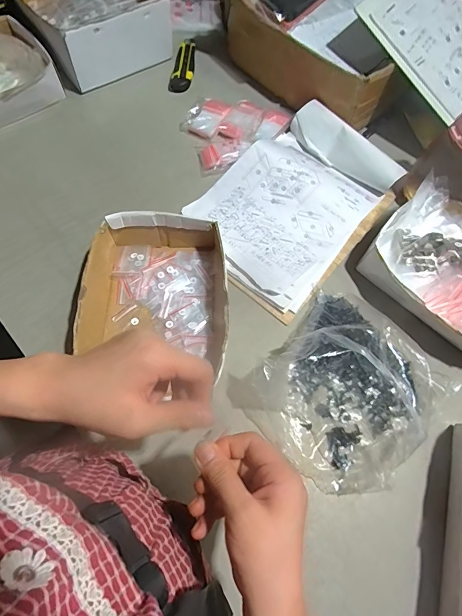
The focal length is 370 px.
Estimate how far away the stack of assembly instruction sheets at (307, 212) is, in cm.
58.4
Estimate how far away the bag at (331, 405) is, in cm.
45.2
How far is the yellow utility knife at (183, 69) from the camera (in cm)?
70.4
